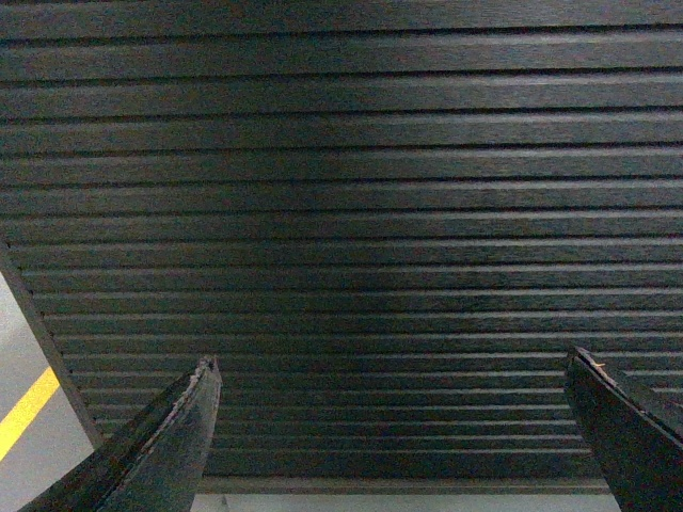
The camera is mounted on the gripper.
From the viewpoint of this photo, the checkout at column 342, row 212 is 12.3 in away.
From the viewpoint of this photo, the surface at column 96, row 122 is 11.2 in away.
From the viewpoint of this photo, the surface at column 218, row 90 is 10.7 in away.
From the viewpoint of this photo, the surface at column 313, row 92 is 10.6 in away.
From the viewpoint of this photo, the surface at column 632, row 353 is 14.6 in away.
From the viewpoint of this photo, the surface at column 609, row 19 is 9.8 in away.
